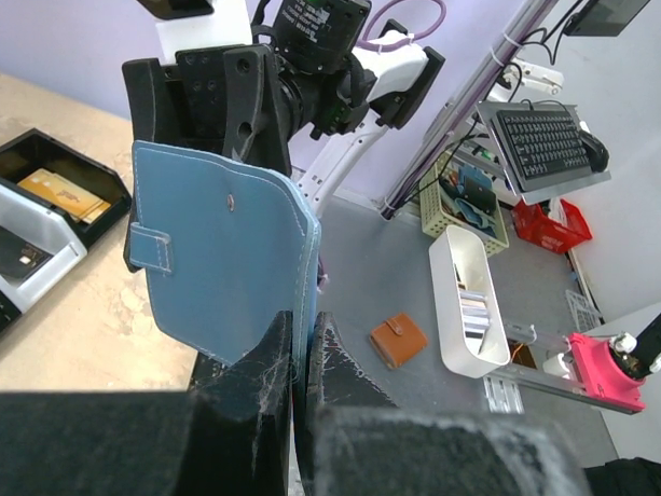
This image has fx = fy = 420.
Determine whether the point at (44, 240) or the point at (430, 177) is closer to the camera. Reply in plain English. The point at (44, 240) sits closer.
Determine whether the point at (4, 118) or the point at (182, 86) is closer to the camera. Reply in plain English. The point at (182, 86) sits closer.
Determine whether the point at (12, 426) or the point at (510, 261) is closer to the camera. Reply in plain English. The point at (12, 426) sits closer.
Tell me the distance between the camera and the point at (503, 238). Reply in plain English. The point at (503, 238) sits about 105.6 centimetres away.
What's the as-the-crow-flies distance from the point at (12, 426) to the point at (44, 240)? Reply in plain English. Approximately 69.6 centimetres.
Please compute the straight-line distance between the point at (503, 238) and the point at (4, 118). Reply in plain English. ~107.9 centimetres
